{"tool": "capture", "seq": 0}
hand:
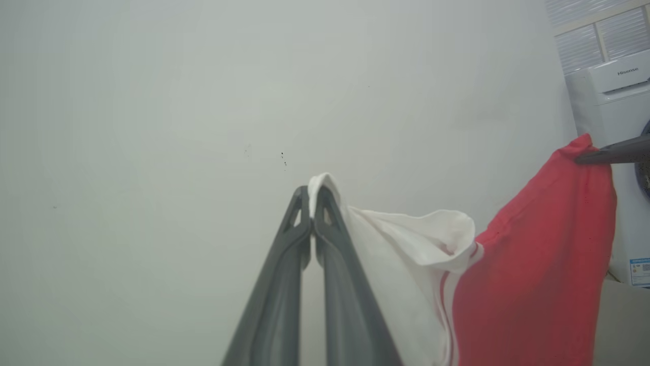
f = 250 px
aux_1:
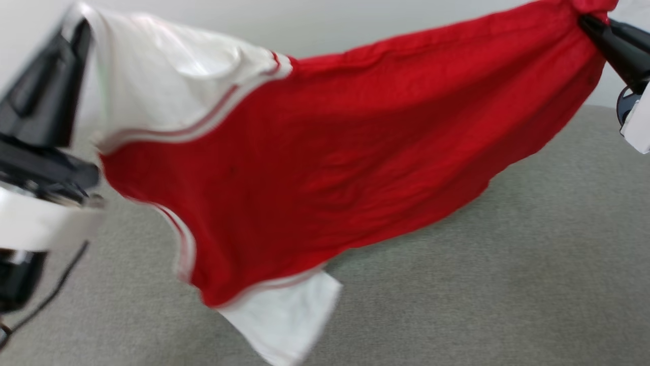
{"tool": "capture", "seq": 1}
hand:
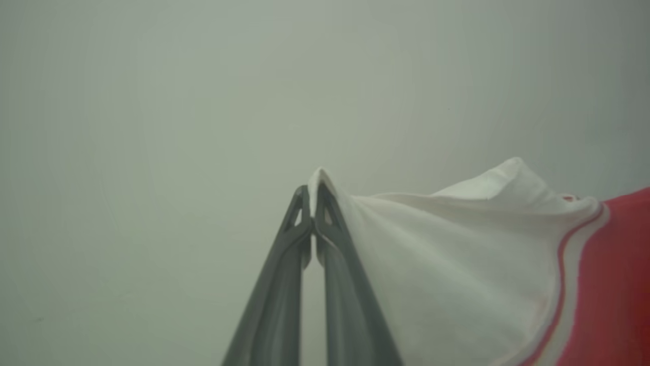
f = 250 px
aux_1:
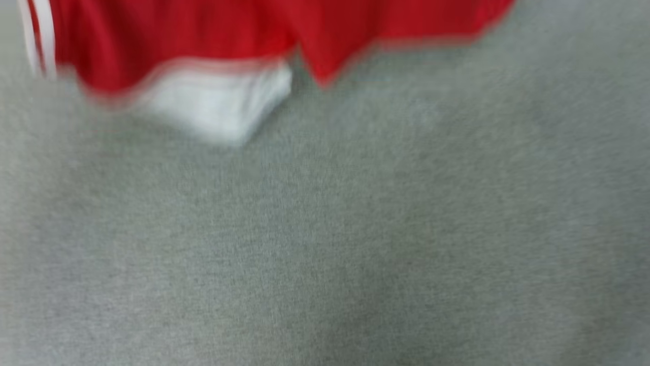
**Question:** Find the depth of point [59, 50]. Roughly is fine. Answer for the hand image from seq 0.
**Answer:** The range from the camera to point [59, 50] is 44 cm.

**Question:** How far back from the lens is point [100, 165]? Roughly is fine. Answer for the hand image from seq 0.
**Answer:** The camera is separated from point [100, 165] by 45 cm.

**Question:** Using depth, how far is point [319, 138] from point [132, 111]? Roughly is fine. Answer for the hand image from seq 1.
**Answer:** Point [319, 138] and point [132, 111] are 27 cm apart.

